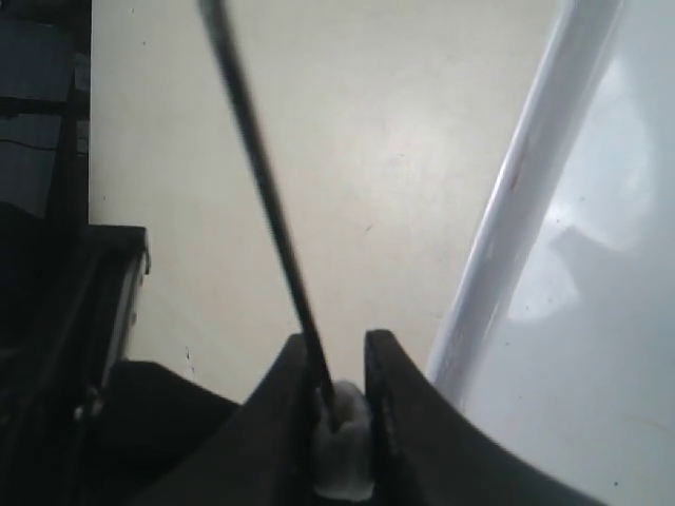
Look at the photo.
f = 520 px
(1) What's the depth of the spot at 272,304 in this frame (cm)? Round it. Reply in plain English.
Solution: Relative to the camera, the spot at 272,304 sits at a depth of 35 cm.
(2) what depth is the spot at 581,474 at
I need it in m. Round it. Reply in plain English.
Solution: The distance between the lens and the spot at 581,474 is 0.19 m.
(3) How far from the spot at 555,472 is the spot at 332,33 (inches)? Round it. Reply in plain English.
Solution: A straight line from the spot at 332,33 to the spot at 555,472 would be 9 in long.
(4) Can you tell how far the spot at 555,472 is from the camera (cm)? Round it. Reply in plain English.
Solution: From where the picture was taken, the spot at 555,472 is about 19 cm away.
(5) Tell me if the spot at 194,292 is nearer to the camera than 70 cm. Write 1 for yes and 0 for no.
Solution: 1
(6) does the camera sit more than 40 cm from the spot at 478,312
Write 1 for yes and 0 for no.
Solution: 0
